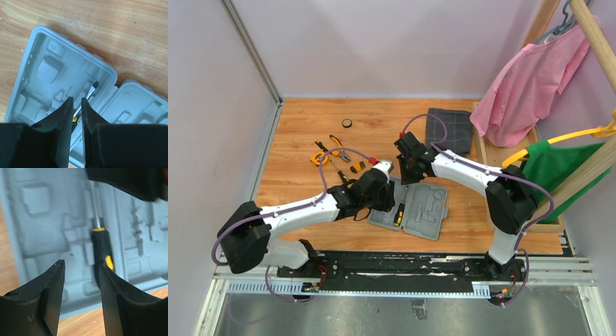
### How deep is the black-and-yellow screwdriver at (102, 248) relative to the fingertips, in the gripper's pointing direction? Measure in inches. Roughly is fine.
Looks like 2 inches.

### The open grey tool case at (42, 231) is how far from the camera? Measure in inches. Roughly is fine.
Roughly 8 inches from the viewpoint.

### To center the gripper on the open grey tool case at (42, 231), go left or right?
Should be left.

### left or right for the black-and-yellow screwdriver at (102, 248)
The black-and-yellow screwdriver at (102, 248)? right.

